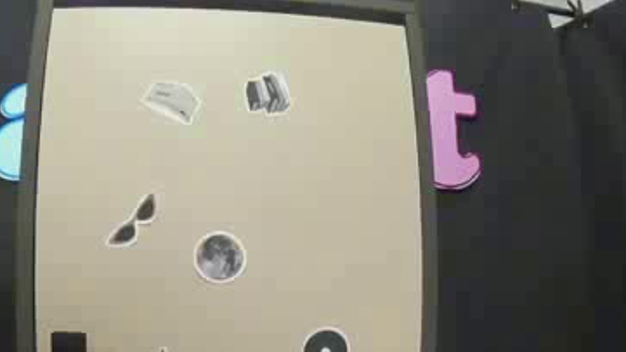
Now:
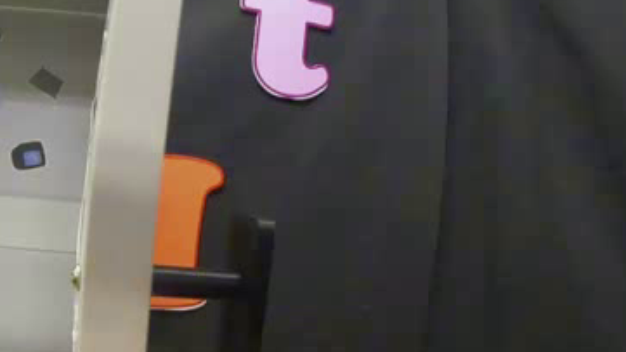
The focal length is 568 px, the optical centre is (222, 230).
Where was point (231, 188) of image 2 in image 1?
hidden
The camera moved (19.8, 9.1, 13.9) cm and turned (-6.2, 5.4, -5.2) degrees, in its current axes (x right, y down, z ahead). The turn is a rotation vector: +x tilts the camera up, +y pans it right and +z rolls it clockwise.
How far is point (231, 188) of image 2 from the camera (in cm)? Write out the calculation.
Match in image 1: hidden, so can't triangulate
Estimated depth: about 98.0 cm
